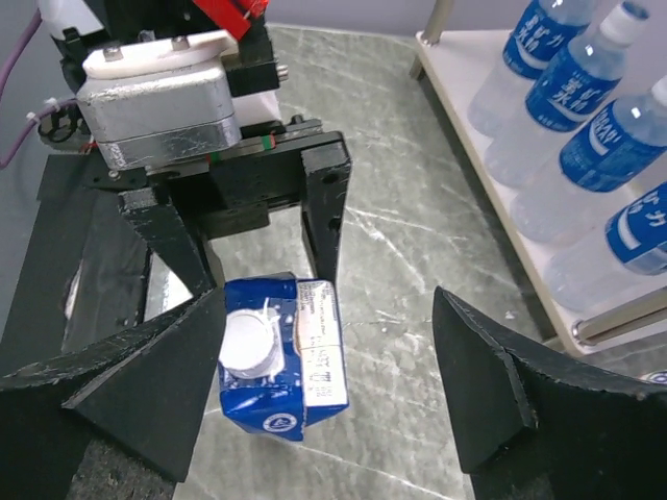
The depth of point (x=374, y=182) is 0.554 m.
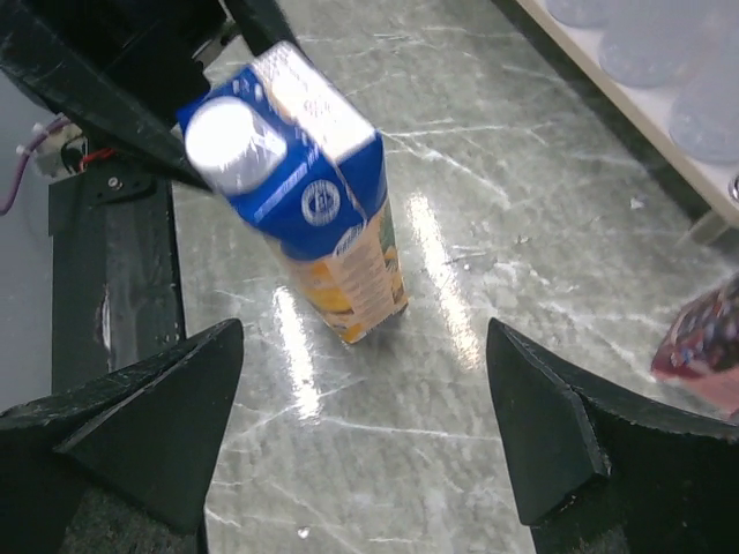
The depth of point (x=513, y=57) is 0.475 m.
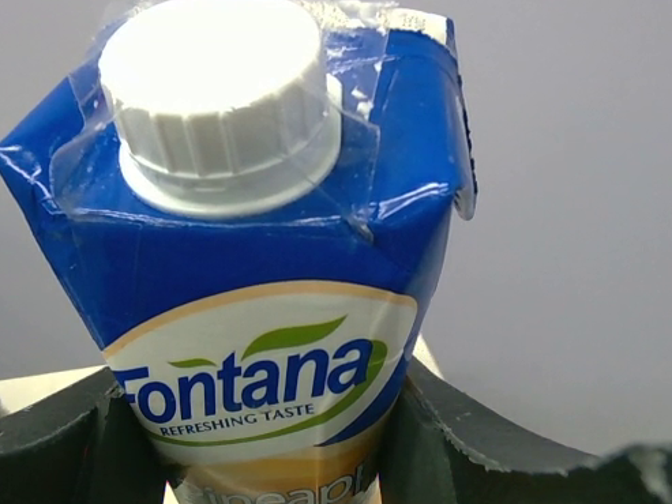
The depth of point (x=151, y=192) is 0.068 m.
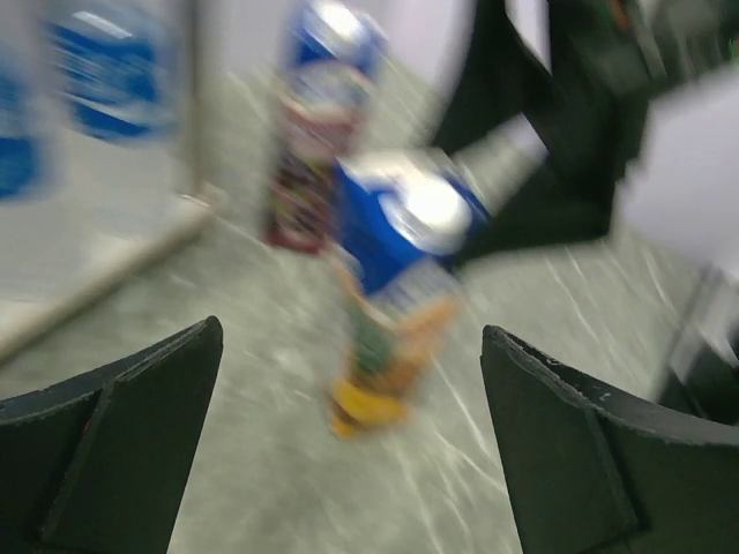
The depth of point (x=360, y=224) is 0.225 m.
